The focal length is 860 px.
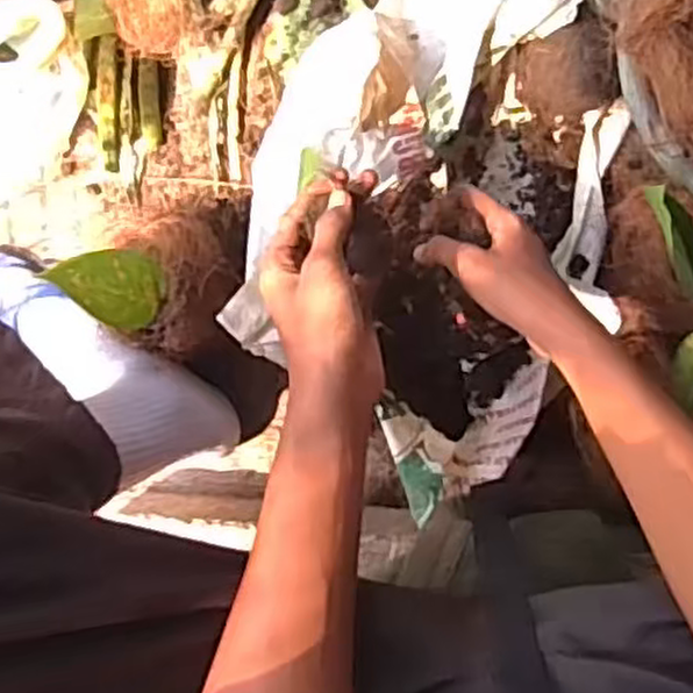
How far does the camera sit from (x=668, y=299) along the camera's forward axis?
0.63 meters

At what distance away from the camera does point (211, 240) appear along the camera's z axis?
66.5 centimetres

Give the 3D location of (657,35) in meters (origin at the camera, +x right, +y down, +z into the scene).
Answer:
(0.190, -0.192, 0.512)

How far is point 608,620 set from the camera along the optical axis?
20.40 inches

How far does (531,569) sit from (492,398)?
0.18m

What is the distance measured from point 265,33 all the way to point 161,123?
12.0cm

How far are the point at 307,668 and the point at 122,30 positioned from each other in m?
0.49

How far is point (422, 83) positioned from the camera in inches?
26.75

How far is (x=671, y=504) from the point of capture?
456mm

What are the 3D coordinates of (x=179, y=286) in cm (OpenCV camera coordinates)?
(-12.8, -4.8, 64.4)

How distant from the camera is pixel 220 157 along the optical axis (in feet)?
2.36

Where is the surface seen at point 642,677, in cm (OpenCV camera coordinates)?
(14.3, 15.7, 46.3)

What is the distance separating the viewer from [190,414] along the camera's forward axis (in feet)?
2.17

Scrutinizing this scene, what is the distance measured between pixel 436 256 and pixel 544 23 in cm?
20.9

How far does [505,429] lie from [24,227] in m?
0.45

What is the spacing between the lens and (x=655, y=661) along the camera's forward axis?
0.47 metres

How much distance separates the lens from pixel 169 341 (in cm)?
64.9
